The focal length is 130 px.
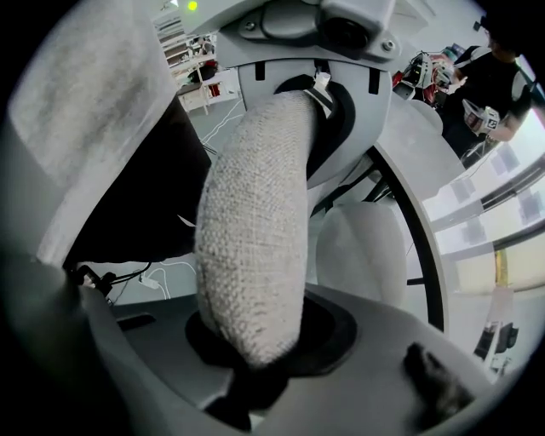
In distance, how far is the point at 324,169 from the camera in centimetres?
9.7

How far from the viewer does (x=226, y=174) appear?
0.06 m

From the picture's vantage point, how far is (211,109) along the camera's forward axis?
4.771 feet

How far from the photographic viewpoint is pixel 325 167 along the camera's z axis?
95 millimetres

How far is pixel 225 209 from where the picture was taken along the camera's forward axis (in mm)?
55

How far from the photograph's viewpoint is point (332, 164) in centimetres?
9.3

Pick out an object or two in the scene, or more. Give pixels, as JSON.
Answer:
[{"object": "pale chair", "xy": [363, 255]}]

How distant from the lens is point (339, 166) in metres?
0.09
